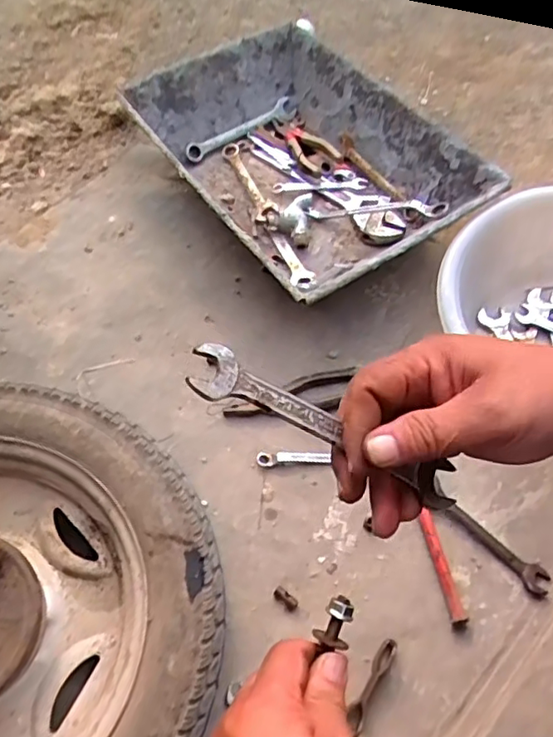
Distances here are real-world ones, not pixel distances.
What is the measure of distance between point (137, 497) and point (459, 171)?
539mm

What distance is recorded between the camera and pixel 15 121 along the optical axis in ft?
3.226

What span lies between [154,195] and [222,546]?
539mm

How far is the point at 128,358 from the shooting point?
73.7cm

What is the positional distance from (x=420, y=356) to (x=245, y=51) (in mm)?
796

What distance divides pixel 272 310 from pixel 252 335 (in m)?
0.046

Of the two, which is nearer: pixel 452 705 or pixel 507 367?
pixel 507 367

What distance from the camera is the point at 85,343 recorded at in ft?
2.457

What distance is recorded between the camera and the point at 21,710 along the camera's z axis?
50.9 cm

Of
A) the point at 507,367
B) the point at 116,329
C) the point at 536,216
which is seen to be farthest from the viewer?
the point at 116,329

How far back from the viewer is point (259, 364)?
0.740 metres

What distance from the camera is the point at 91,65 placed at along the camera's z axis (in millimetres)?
1088

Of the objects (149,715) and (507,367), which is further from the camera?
(149,715)

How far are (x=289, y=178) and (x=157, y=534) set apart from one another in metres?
0.555

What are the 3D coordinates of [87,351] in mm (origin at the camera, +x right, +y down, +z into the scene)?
(-238, -21, 741)

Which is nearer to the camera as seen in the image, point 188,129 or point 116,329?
point 116,329

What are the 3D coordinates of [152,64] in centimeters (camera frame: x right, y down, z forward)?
(-23.0, -56.4, 108.8)

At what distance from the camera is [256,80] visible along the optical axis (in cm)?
96.7

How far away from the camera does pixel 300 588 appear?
594mm

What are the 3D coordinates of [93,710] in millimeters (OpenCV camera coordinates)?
(-154, 288, 494)

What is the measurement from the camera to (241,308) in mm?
788

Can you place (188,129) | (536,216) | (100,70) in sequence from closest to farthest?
(536,216) → (188,129) → (100,70)

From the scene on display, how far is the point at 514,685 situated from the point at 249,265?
569mm
